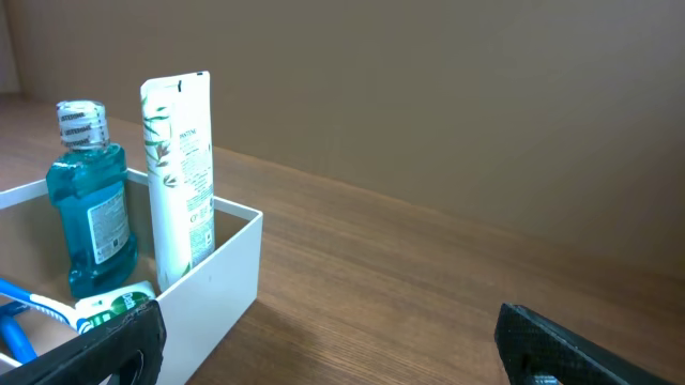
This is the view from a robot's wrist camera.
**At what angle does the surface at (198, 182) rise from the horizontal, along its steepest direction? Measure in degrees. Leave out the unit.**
81

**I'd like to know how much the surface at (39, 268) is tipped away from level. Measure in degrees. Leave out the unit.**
90

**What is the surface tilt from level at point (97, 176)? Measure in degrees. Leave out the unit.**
82

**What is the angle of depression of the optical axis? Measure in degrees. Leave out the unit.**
25

